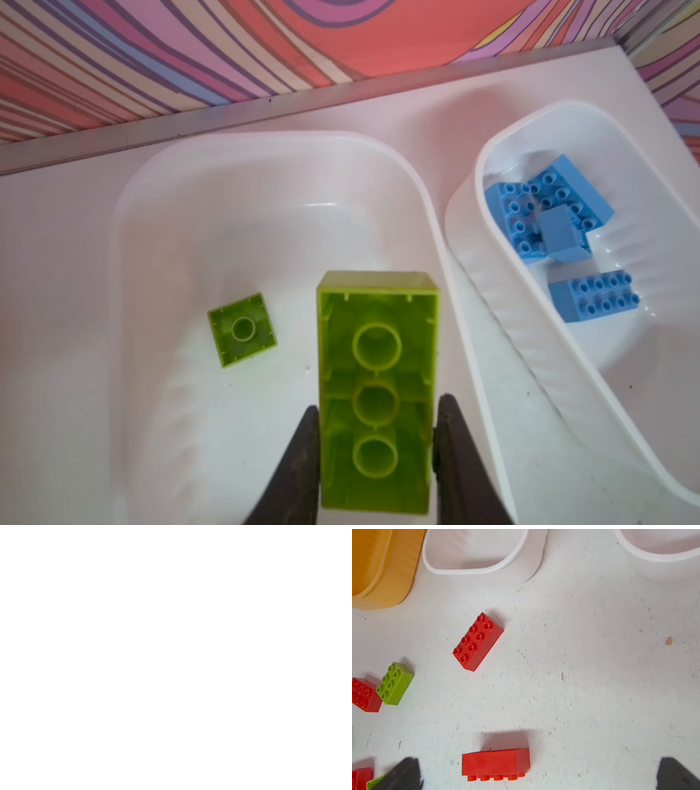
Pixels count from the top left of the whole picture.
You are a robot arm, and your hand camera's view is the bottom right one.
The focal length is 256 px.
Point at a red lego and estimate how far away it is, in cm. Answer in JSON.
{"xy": [495, 765], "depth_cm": 24.9}
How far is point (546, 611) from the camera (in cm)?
31.0
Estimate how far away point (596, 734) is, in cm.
24.7
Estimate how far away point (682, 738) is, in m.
0.217
